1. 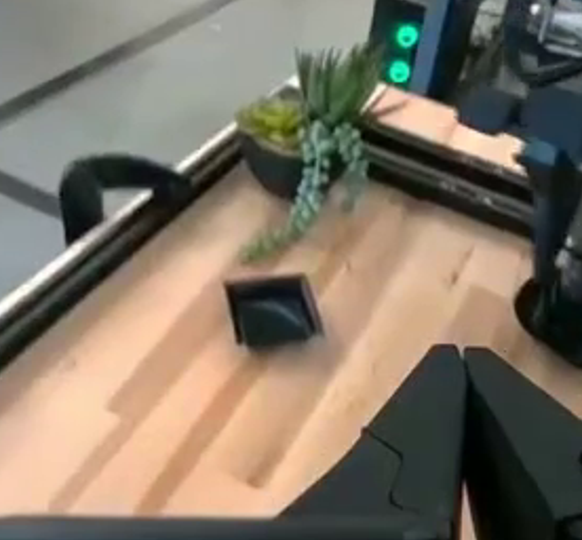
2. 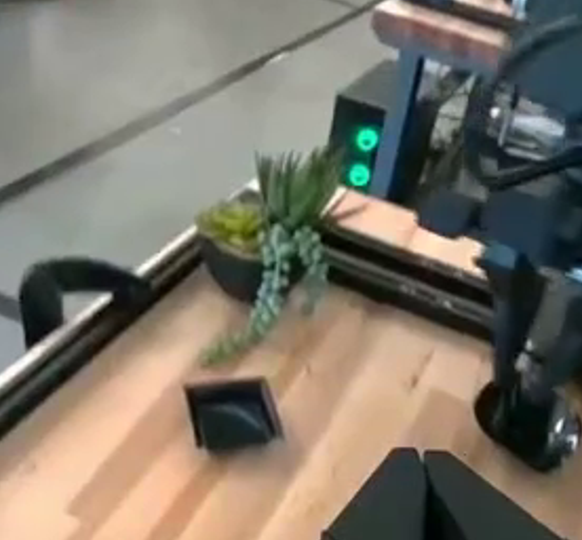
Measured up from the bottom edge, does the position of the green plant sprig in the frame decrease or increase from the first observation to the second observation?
decrease
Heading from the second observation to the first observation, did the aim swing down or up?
down
